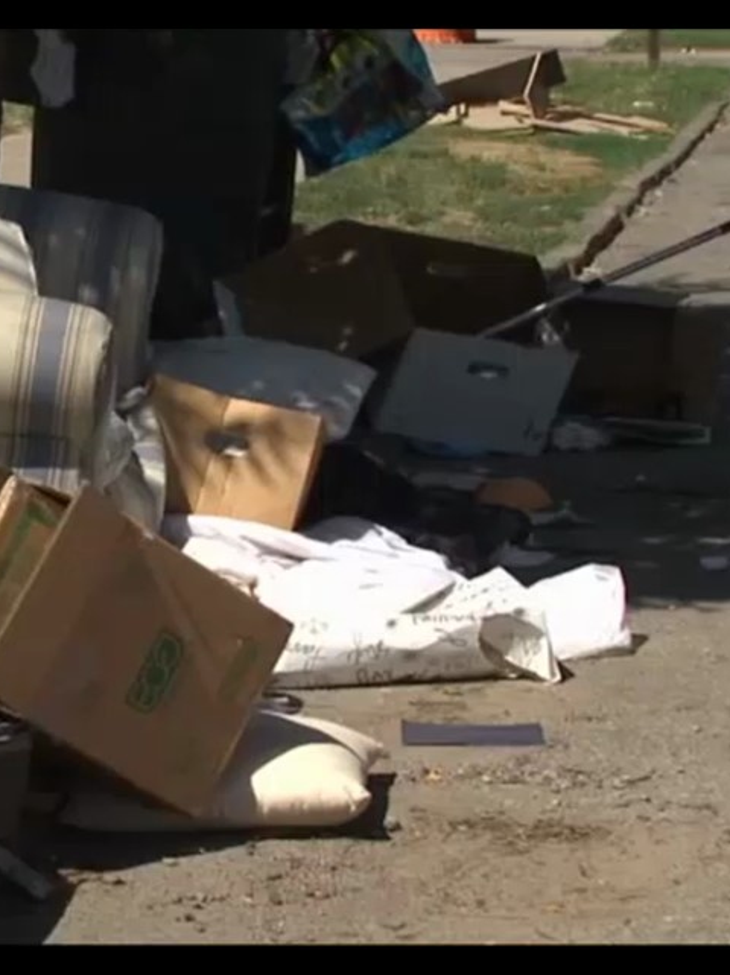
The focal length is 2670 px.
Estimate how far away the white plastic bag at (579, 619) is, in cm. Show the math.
Endpoints: (529, 600), (623, 578)
Real size: about 21.6 cm
Size in the image = sqrt((623 - 529)^2 + (600 - 578)^2) = 97 px
Distance from the camera = focal length * real size / size in the image = 2670 * 21.6 / 97 = 594.6 cm
